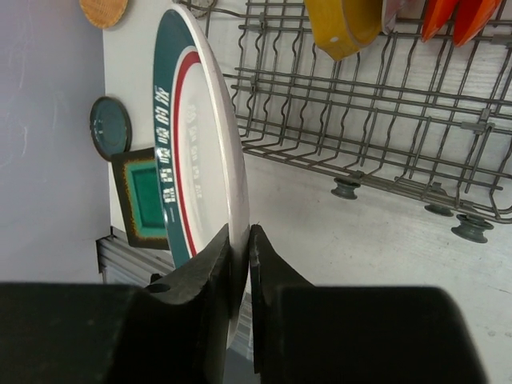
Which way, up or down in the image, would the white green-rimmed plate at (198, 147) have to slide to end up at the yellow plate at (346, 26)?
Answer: up
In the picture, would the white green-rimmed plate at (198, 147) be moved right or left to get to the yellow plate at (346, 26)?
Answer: right
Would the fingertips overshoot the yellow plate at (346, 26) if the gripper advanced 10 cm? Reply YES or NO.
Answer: NO
